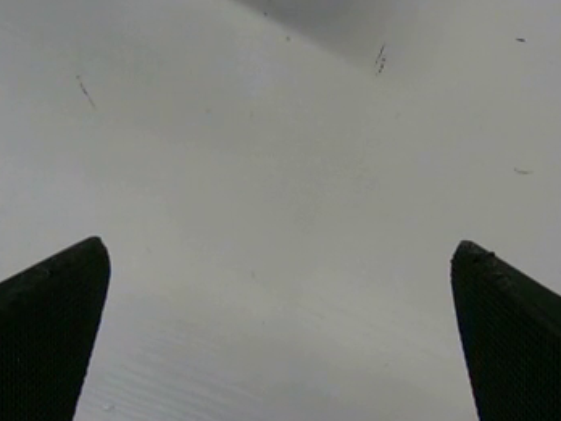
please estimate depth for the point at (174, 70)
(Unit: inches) Relative to the camera, the point at (174, 70) sits at a depth of 11.8in.
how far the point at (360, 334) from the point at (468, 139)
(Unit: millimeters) From the point at (360, 334) to the point at (468, 139) it is 132mm.
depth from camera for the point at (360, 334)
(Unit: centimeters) The distance from the camera to the point at (360, 334) is 33.6cm.
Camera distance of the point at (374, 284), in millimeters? The point at (374, 284) is at a depth of 341mm.
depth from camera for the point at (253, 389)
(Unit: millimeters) Relative to the camera, the point at (253, 389) sits at a depth of 312mm.
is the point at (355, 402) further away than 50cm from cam nope
